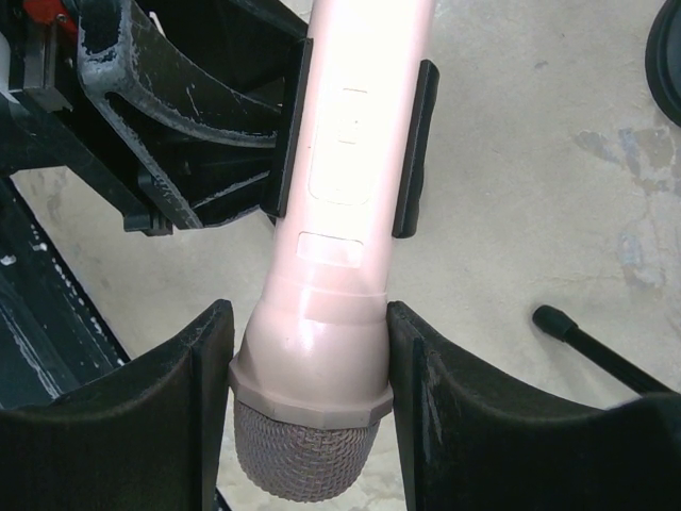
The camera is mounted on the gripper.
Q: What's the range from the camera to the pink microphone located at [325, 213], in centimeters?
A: 12.0 centimeters.
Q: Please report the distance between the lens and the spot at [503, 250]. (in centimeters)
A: 33.0 centimeters.
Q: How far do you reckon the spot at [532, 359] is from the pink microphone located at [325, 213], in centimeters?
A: 27.4 centimeters.
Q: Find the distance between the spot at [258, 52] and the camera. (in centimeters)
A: 16.7 centimeters.
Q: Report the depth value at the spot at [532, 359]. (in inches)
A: 13.3 inches.
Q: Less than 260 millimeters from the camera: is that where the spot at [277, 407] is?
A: Yes.
